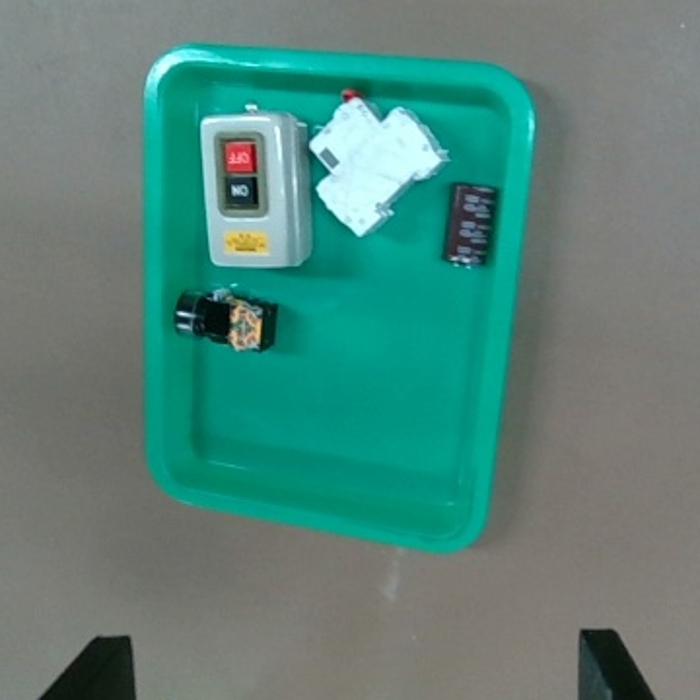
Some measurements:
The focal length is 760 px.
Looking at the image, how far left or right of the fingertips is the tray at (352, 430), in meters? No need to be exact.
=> Left: 0.03 meters
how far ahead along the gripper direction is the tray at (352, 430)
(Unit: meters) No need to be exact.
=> Approx. 0.40 meters
